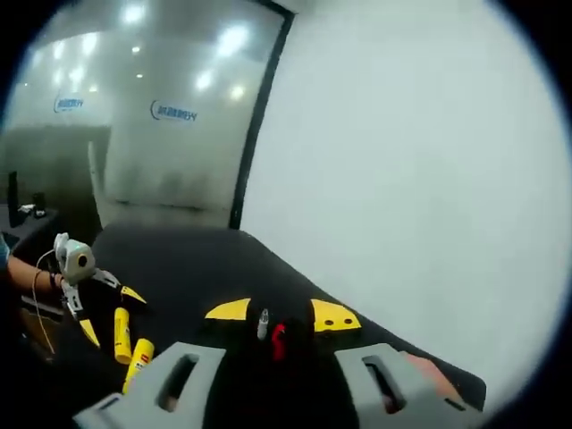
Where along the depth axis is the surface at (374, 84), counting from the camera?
Approx. 425 mm

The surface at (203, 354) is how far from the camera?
Approx. 48 mm

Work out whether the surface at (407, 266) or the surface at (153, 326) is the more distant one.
The surface at (407, 266)

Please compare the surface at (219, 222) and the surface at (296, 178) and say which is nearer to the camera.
The surface at (296, 178)

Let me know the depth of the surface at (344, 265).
Approx. 503 mm

